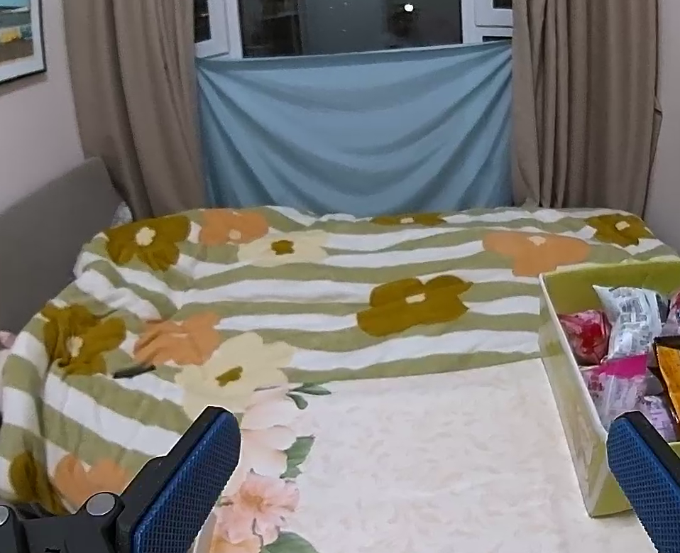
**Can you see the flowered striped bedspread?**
yes

